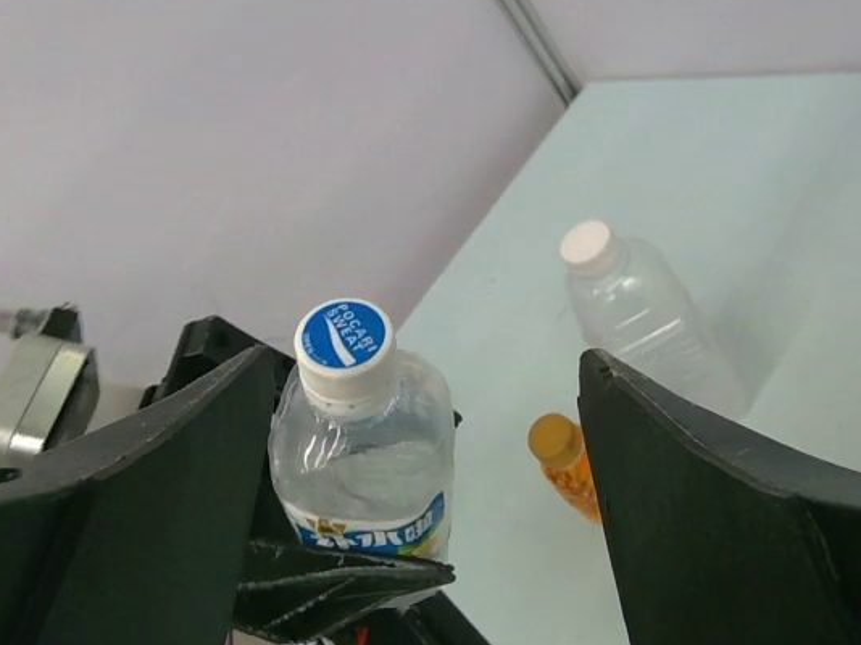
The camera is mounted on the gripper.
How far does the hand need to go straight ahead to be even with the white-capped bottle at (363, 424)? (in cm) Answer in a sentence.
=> Moving straight along its axis, the tool tip reaches the level of the white-capped bottle at (363, 424) after 1.5cm.
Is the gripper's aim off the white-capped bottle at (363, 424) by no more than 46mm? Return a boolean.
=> false
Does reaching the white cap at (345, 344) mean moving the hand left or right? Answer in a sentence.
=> The side of the gripper that the white cap at (345, 344) is on is the left.
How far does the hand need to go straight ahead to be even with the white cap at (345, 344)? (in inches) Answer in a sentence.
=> For the fingertips to be even with the white cap at (345, 344), the arm must advance 1.1in.
